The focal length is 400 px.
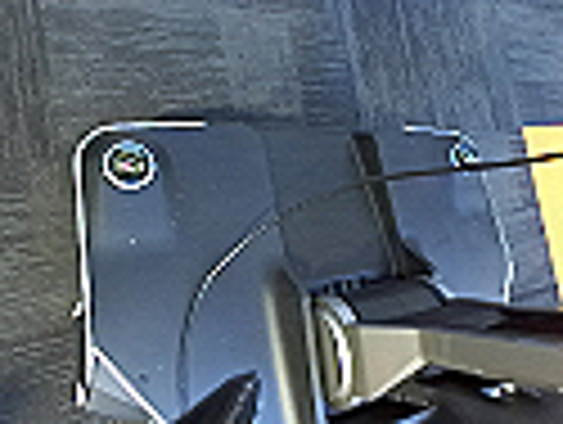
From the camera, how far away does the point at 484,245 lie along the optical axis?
0.67m

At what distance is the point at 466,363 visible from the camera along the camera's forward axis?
11.49 inches

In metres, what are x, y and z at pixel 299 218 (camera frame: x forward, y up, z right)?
(0.581, -0.010, 0.027)

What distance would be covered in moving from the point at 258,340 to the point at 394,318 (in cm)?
15.8

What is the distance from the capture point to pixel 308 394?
45.1 cm

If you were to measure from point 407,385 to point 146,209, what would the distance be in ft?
1.09

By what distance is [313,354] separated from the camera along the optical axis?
1.487ft

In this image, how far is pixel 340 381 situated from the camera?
42.4 cm

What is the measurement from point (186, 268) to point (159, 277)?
1.21 inches

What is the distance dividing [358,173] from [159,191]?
0.32 meters

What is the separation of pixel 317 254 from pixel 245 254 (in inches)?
4.61

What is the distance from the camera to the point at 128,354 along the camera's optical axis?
1.385 ft

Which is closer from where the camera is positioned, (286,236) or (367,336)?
(367,336)

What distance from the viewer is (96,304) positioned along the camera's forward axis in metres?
0.43

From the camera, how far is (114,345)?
421 millimetres

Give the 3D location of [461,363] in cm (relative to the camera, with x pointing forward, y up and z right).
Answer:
(29.6, -11.5, 13.8)

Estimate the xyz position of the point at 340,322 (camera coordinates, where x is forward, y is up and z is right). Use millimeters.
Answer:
(426, -118, 63)

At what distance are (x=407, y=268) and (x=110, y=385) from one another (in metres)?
0.41

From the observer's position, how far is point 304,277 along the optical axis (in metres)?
0.54

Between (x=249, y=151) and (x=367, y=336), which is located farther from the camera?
(x=249, y=151)
